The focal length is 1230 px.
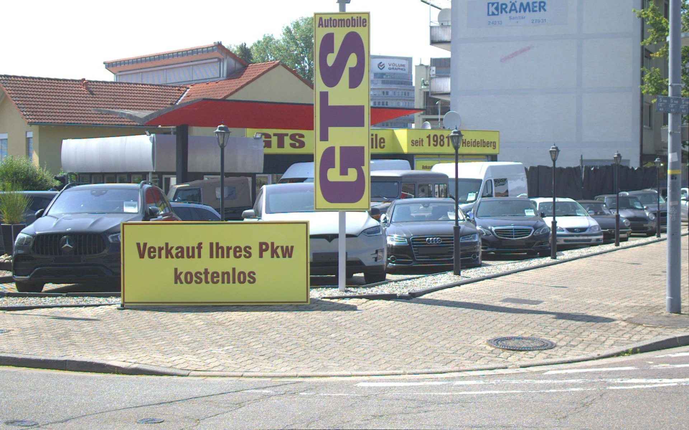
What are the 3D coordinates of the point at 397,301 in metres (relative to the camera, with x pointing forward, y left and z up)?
(15.66, -0.70, -1.15)

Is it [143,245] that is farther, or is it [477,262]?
[477,262]

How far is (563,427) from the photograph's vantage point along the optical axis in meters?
8.52

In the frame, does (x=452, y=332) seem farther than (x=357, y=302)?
No

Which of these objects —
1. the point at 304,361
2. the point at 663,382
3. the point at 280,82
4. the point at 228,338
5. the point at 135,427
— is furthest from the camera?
the point at 280,82

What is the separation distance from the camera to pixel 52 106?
53839 millimetres

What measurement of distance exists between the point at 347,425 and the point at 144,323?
630cm

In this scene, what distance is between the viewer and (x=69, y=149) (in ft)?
177

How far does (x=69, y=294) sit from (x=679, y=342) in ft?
27.8

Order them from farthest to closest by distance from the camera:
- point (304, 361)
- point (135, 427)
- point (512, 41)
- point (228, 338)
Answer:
point (512, 41) > point (228, 338) > point (304, 361) > point (135, 427)

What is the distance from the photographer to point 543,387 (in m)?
10.4

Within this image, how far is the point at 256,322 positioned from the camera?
1441 centimetres

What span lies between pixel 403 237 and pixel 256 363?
36.8 ft

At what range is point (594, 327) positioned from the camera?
13852mm

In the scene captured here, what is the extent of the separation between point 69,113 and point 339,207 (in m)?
39.4

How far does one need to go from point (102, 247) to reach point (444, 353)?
7.12m

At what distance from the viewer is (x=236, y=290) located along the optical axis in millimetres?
15516

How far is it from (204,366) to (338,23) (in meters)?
5.94

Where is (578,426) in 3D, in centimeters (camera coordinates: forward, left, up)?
(838, -161, -146)

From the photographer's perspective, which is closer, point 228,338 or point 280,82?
point 228,338

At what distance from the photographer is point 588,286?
18259 millimetres

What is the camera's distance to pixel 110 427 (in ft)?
28.0

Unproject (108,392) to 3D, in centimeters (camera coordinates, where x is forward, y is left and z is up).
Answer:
(1011, 192, -149)
